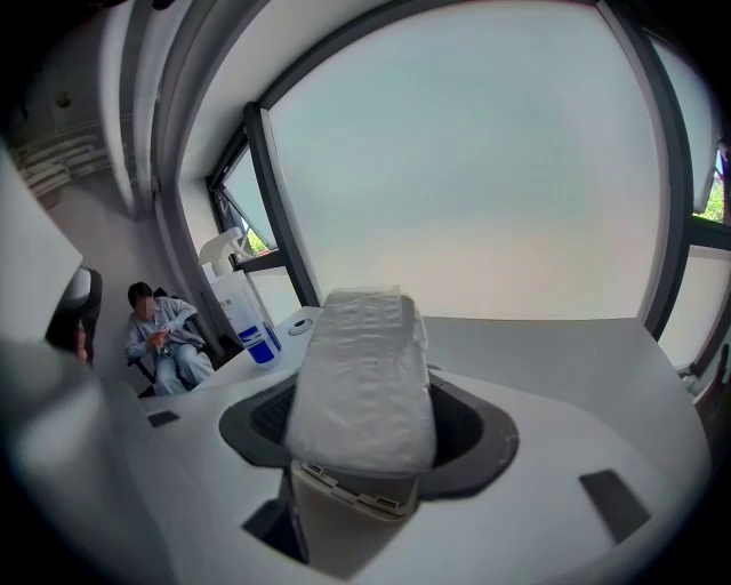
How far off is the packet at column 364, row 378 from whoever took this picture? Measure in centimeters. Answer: 7.7 cm
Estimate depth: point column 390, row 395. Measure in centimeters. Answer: 7.1 cm
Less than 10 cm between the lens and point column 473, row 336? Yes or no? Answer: no
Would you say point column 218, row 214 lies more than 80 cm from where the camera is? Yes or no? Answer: yes
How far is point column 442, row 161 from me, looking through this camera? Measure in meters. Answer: 0.428 m
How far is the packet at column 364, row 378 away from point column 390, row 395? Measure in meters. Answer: 0.014 m
